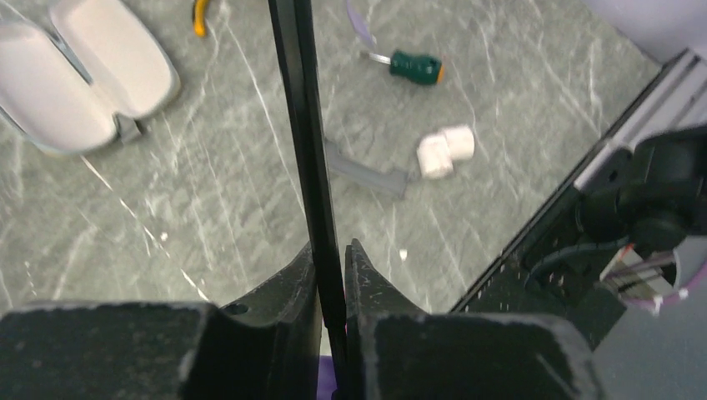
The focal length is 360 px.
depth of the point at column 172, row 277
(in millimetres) 353
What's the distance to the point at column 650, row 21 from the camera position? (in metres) 0.477
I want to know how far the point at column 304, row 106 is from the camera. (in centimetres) 8.2
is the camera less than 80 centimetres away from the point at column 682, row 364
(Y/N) Y
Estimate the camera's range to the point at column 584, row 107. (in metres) 0.443
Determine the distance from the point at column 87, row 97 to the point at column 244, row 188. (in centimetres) 19.8
